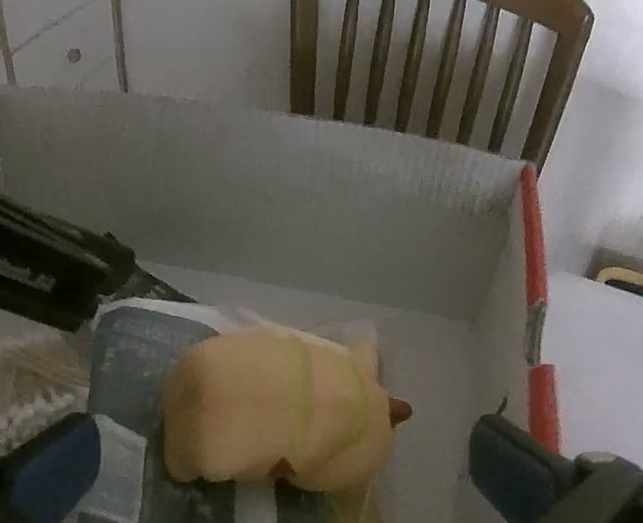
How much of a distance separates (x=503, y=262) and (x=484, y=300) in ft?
0.137

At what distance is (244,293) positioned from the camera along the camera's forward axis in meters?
0.342

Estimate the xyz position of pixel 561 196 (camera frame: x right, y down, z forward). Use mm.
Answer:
(420, -115, 1061)

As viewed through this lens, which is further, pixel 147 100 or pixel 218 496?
pixel 147 100

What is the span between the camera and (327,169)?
29.2cm

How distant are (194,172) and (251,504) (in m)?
0.175

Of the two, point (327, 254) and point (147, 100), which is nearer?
point (147, 100)

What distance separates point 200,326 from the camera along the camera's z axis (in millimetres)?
215

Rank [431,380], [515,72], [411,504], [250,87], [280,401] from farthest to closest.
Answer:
[250,87] → [515,72] → [431,380] → [411,504] → [280,401]

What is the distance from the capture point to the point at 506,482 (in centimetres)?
10.8

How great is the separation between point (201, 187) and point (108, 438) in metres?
0.163

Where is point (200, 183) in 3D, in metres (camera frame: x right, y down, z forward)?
(-0.059, -0.039, 0.309)

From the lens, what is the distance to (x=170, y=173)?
1.014 feet

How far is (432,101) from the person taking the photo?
3.251 feet

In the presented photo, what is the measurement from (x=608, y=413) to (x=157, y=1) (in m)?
1.003

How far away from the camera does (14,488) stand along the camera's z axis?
3.33 inches

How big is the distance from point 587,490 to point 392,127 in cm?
99.4

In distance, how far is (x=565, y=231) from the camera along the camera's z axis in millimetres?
1104

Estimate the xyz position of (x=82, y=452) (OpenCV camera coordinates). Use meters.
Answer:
(-0.044, 0.035, 0.109)

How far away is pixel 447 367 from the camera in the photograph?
315 millimetres

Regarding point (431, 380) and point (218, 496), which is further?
point (431, 380)

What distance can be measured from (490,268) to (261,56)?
848 mm

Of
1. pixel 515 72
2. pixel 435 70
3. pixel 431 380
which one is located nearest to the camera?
pixel 431 380
